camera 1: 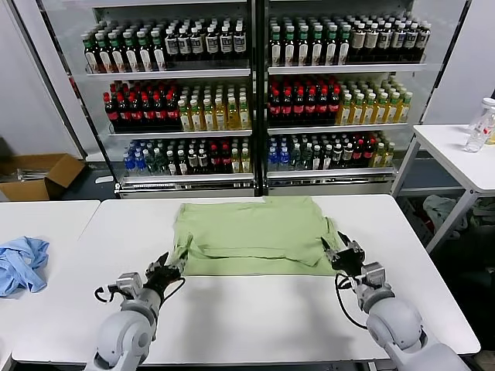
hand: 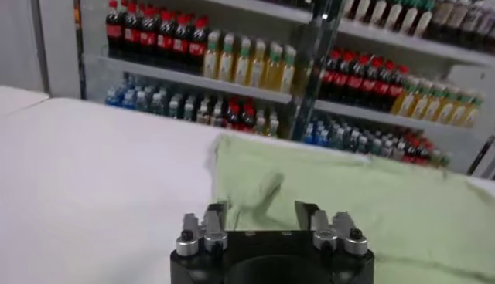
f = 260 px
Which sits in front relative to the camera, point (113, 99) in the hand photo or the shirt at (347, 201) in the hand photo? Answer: the shirt at (347, 201) in the hand photo
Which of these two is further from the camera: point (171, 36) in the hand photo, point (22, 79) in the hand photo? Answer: point (22, 79) in the hand photo
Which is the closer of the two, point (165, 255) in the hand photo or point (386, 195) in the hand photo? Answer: point (165, 255) in the hand photo
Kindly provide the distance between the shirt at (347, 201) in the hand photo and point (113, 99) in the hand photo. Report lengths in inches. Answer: 45.9 inches
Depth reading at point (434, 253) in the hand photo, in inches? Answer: 13.2 inches
